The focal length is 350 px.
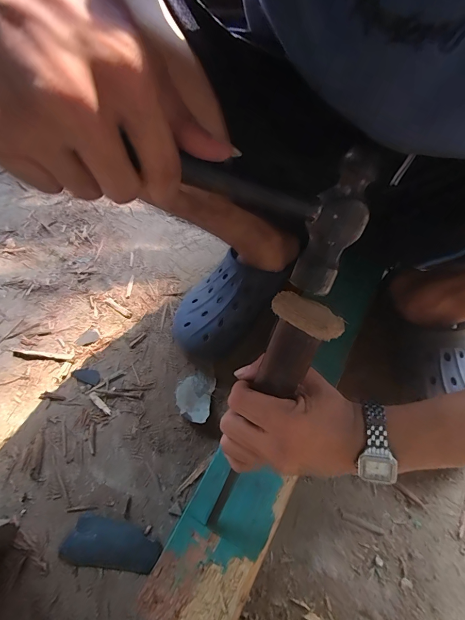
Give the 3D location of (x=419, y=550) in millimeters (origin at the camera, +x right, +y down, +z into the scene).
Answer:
(212, 273, 392)

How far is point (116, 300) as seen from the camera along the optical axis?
55.6 cm

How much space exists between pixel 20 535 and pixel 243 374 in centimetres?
34.4

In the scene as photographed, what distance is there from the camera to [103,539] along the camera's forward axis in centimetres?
39.8

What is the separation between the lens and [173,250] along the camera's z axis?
0.617 meters

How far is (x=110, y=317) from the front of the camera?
1.777 feet

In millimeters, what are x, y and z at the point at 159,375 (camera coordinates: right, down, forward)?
(-105, 94, 498)

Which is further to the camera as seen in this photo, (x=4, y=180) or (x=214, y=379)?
(x=4, y=180)

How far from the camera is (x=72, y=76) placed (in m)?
0.119

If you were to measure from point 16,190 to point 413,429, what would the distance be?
0.779 meters

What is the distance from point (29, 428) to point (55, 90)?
18.36 inches

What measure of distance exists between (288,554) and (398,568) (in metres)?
0.122

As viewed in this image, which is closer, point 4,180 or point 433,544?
point 433,544

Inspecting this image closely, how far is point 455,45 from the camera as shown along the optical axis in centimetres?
18.5

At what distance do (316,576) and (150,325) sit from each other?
1.250ft

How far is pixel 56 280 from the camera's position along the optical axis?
0.583 m

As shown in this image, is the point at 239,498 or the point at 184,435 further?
the point at 184,435

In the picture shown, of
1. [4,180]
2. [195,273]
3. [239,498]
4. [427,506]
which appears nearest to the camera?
[239,498]

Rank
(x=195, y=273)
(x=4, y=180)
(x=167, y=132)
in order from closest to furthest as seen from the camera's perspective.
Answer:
(x=167, y=132)
(x=195, y=273)
(x=4, y=180)

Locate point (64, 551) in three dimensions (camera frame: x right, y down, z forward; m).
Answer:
(-0.190, 0.274, 0.391)

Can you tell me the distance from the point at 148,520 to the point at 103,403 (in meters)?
0.158

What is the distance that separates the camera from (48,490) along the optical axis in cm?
42.1

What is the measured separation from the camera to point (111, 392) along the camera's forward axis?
1.582 ft
